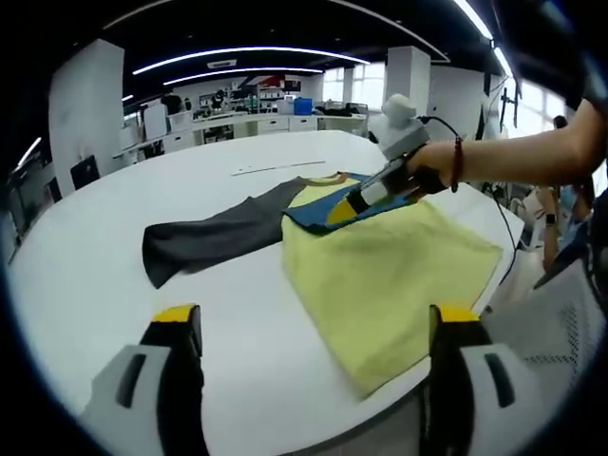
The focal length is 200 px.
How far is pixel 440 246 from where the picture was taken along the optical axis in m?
0.286

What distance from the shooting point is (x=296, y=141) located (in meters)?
0.872

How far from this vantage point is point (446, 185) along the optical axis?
8.43 inches

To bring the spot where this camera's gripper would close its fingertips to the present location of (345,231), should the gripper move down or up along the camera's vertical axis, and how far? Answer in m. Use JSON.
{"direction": "up", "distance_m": 0.037}

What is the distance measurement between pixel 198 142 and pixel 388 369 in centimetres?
269.5

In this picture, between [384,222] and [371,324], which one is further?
[384,222]

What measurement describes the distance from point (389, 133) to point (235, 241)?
0.850 ft

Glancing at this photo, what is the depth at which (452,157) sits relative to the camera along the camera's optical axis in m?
0.189

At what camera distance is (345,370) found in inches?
5.65

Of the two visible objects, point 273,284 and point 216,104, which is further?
point 216,104

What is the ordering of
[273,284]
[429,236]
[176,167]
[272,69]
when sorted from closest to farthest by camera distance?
[273,284], [429,236], [176,167], [272,69]

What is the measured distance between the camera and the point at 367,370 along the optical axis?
0.139 metres

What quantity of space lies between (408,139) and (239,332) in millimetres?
288

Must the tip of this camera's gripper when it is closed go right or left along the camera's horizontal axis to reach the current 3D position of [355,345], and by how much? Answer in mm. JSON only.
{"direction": "right", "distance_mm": 43}

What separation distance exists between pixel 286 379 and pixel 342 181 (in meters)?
0.422

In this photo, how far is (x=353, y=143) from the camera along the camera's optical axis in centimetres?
88.6

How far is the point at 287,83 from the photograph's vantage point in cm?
443.2

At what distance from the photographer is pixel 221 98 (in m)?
4.675

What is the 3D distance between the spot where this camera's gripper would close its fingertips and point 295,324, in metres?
0.080

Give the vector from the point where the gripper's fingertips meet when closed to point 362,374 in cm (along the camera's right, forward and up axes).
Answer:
(4.6, 1.2, -8.4)

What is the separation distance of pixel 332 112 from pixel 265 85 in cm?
449.1

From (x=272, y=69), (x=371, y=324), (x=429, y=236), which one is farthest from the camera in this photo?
(x=272, y=69)

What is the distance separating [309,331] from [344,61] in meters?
7.376

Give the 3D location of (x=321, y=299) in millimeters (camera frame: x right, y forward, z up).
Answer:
(9, 210, -84)

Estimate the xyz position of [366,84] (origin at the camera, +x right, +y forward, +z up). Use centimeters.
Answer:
(162.2, 491.6, 425.4)

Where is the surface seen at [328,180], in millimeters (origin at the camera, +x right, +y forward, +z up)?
(36, 478, 104)

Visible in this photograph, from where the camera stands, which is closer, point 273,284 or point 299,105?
point 273,284
